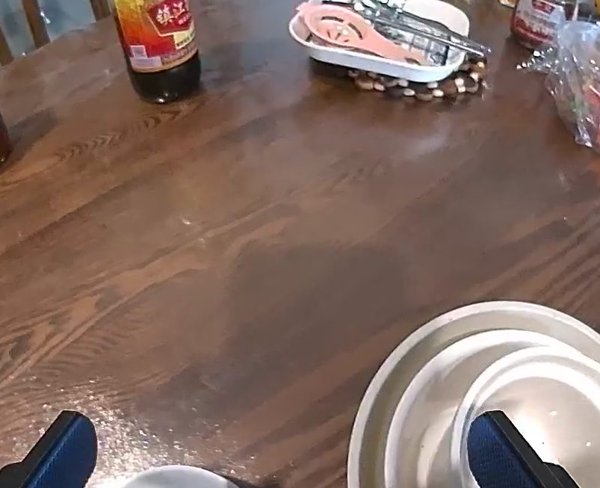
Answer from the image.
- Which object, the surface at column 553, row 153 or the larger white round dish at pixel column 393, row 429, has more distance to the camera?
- The surface at column 553, row 153.
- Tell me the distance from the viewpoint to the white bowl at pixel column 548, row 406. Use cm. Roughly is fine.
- Roughly 16 cm.
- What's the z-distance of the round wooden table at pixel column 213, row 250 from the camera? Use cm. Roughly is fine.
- Roughly 28 cm.
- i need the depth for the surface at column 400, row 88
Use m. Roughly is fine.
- Roughly 0.37 m.
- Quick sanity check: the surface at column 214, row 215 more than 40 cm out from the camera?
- No.
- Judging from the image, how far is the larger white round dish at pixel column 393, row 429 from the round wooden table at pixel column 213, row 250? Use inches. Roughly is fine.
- Roughly 6 in.
